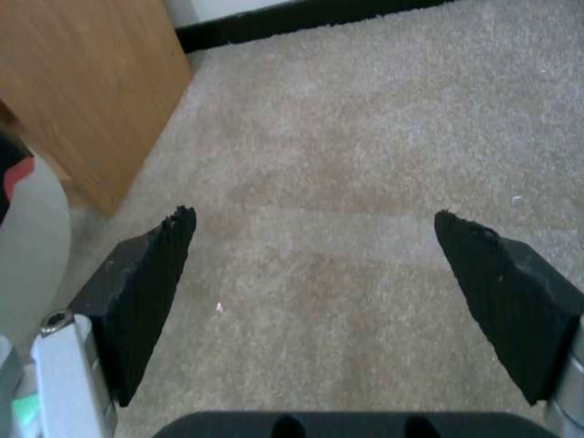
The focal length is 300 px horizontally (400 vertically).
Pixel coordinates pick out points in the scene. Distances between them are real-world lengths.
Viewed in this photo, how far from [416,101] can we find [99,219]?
53.8 centimetres

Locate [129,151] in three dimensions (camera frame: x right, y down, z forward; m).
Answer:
(-0.295, -0.095, 0.537)

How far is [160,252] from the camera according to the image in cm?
9.6

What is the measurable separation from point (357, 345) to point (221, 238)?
0.703 feet

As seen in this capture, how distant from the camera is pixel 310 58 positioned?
0.573 metres

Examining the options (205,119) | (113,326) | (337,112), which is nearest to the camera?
(113,326)

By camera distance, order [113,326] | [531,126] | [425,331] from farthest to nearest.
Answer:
[531,126], [425,331], [113,326]

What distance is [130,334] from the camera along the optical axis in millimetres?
79

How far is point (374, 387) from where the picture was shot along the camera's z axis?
0.877 feet

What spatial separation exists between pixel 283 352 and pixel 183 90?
0.522 metres

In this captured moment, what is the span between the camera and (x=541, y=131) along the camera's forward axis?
34.5 cm

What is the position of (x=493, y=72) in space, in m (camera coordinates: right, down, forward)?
(0.283, -0.157, 0.415)

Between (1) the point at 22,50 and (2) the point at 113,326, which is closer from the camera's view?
(2) the point at 113,326

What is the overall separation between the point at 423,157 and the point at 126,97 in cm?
49.9

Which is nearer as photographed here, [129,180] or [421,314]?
[421,314]

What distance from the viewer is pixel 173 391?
0.321 metres

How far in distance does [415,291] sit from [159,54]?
57.7 centimetres

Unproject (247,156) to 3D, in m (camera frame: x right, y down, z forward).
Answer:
(-0.073, -0.078, 0.481)

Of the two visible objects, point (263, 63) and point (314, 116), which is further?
point (263, 63)

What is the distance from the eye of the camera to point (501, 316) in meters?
0.088

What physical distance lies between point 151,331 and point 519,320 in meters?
0.106

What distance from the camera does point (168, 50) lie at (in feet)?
2.011

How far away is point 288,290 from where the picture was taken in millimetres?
340
